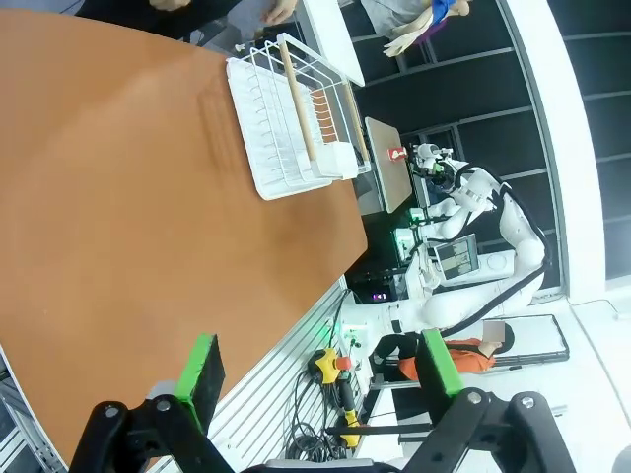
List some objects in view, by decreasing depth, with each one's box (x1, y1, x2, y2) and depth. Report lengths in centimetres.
- red object: [387, 147, 407, 162]; 240.4 cm
- wooden board: [365, 117, 412, 213]; 237.2 cm
- red object: [335, 357, 352, 371]; 94.5 cm
- yellow black power tool: [308, 348, 360, 448]; 92.2 cm
- wooden board: [0, 10, 366, 462]; 41.8 cm

